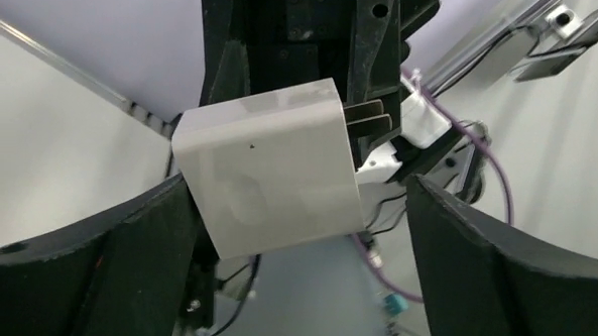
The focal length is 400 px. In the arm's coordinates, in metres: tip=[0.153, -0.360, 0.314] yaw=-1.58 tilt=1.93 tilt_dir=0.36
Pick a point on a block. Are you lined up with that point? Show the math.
Block: pixel (272, 171)
Where the gripper would land if lowered vertically: (305, 179)
Error right in the picture: about -0.015 m
Error up in the picture: about -0.017 m, after correcting for the viewing angle (in raw pixels, the point is above the landing spot)
Picture right, in the arm's axes = (cos(yaw), sin(yaw)) = (cos(-1.58), sin(-1.58)) = (-0.009, -1.000)
Picture up, in the arm's axes = (-sin(yaw), cos(yaw)) = (1.000, -0.009)
Move = error right * picture right + error up * picture up = -0.015 * (-0.009, -1.000) + (-0.017) * (1.000, -0.009) = (-0.017, 0.015) m
Target = tip + move = (0.153, -0.360) + (-0.017, 0.015) = (0.136, -0.345) m
Distance to move = sqrt((-0.017)^2 + 0.015^2) = 0.023 m
Lined up (within 0.02 m)? 0.023 >= 0.02, so no
